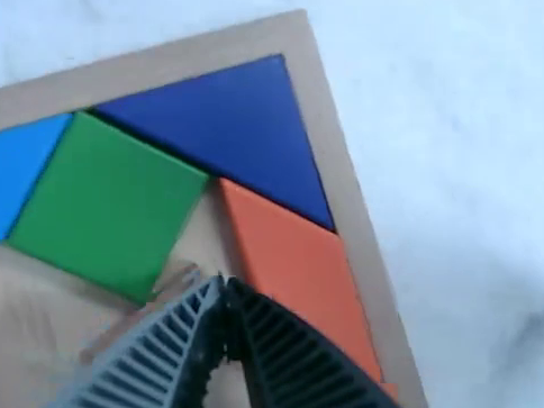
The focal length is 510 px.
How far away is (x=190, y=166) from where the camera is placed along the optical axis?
127 millimetres

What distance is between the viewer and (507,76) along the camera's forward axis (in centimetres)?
15.9

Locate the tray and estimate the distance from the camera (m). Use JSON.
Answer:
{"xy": [332, 157], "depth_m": 0.136}

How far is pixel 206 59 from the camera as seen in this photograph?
128 mm

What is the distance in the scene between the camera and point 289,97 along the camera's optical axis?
0.132m

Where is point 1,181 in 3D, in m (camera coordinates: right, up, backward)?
(-0.063, 0.005, -0.117)

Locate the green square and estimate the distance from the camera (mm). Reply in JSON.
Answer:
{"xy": [108, 204], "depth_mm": 122}

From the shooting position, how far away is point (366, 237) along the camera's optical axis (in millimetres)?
138

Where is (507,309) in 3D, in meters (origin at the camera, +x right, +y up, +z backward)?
(0.072, -0.032, -0.159)

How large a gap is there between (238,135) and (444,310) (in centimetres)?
8.2

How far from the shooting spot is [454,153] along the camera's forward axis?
15.5 cm

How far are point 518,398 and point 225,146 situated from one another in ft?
0.389

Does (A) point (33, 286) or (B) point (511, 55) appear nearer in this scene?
(A) point (33, 286)

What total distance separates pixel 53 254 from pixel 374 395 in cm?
7.9

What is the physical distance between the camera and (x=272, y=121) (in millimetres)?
131

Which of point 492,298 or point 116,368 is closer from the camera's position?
point 116,368

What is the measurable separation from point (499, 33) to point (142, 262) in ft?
0.414

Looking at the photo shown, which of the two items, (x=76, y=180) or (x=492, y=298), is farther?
(x=492, y=298)

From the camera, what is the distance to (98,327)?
0.130 meters
